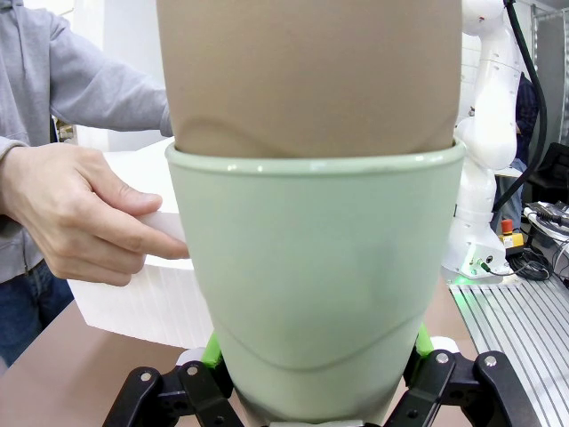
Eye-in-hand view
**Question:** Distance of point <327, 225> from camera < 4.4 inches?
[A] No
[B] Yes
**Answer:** B

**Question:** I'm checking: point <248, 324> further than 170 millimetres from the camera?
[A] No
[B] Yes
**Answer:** A

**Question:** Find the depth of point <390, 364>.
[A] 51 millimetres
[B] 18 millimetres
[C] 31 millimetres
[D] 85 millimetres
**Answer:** D

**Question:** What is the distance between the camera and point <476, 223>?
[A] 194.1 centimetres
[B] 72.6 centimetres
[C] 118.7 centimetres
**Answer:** B

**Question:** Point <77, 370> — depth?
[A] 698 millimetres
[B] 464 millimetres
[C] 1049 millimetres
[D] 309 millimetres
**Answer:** D

